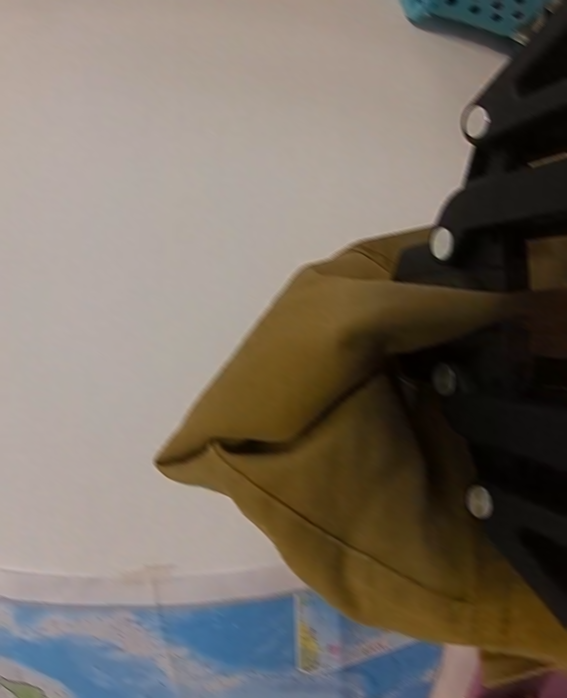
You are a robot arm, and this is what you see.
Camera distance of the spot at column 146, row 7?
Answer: 0.294 metres
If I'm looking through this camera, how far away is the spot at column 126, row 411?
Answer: 0.278 metres
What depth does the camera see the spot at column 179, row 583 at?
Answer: 0.269 metres
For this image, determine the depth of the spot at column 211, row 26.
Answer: 0.311 metres
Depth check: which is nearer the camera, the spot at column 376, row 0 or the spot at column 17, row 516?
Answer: the spot at column 17, row 516
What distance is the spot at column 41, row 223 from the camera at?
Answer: 0.268 metres
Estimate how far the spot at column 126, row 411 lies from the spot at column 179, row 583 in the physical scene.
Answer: 0.147 metres
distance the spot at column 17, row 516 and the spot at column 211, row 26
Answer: 0.508 metres
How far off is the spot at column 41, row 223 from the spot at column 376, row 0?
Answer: 0.502 metres
